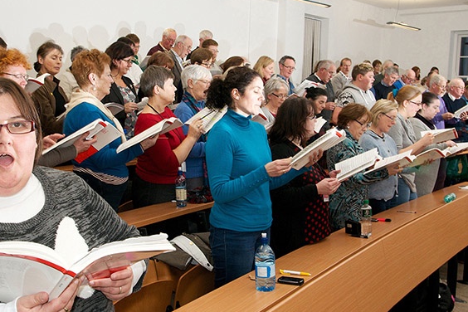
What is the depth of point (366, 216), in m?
3.02
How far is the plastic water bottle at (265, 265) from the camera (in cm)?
212.7
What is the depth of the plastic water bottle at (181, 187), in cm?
336.1
